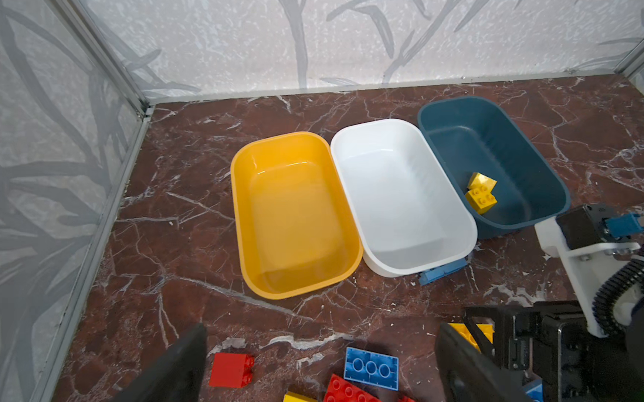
less depth (the lone red brick located at [231, 369] vs the yellow tub located at [293, 215]): the lone red brick
less depth (the spot at [483, 222] vs the white tub located at [397, 196]): the spot at [483, 222]
less depth (the spot at [90, 190] vs the spot at [46, 210]): the spot at [46, 210]
less depth (the spot at [528, 179] vs the spot at [356, 32]): the spot at [528, 179]
